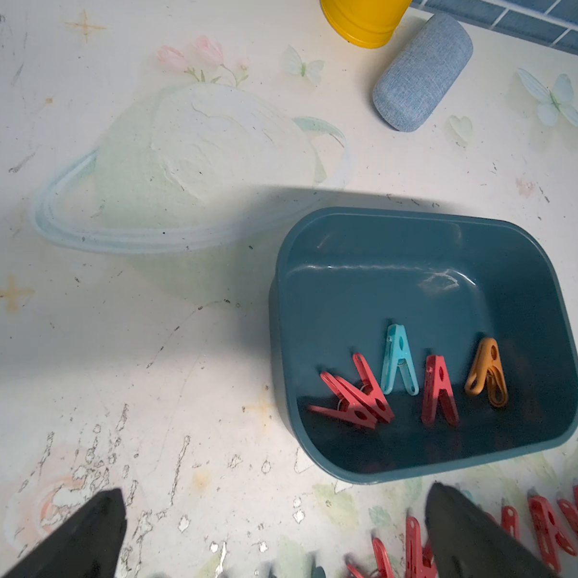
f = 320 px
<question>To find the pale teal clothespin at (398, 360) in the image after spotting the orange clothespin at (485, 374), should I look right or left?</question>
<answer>left</answer>
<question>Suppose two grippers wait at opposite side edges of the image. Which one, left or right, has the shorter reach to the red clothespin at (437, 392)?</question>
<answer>right</answer>
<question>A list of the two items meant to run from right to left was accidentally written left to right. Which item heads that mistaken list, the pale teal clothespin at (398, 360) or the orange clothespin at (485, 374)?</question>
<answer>the pale teal clothespin</answer>
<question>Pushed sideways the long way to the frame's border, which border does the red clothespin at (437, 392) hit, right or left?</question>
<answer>left</answer>
